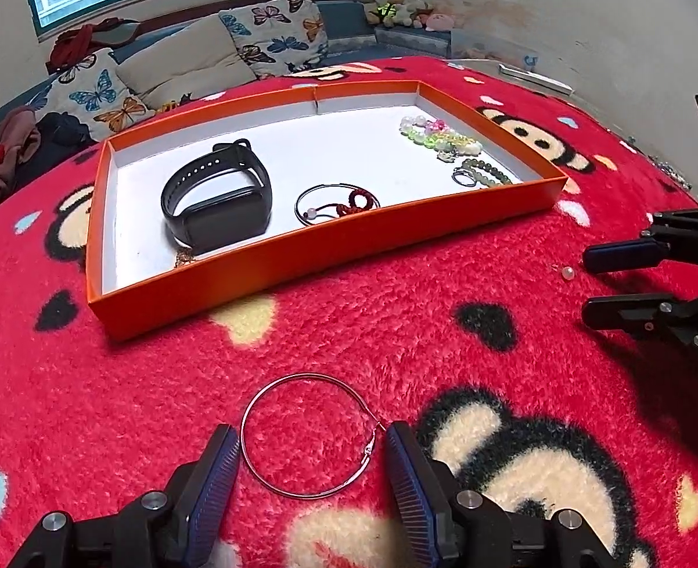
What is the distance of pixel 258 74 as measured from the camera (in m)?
1.549

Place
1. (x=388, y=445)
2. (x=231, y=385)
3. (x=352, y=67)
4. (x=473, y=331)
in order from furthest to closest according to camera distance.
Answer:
(x=352, y=67) > (x=473, y=331) > (x=231, y=385) > (x=388, y=445)

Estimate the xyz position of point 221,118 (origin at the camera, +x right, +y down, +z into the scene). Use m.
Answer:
(-0.103, -0.145, 0.268)

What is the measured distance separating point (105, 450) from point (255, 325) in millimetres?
86

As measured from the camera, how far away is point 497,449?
11.9 centimetres

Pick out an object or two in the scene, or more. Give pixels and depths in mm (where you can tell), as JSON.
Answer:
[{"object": "thin silver hoop", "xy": [308, 436]}, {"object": "orange tray", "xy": [311, 264], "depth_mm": 167}, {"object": "black watch", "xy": [218, 200], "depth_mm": 169}]

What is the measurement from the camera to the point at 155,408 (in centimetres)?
12.3

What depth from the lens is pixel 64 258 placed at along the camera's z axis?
0.603ft

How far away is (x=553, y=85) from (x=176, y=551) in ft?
2.775

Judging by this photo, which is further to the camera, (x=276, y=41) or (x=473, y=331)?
(x=276, y=41)

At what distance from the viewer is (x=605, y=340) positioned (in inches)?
6.24

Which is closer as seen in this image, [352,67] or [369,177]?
[369,177]

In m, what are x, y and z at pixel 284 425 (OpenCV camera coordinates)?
(-0.023, 0.052, 0.122)

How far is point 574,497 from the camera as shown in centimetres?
10.3

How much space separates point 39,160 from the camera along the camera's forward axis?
2.805 feet

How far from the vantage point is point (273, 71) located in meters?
1.559

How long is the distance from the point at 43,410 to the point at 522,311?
0.243 meters

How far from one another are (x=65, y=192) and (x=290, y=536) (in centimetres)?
33.2
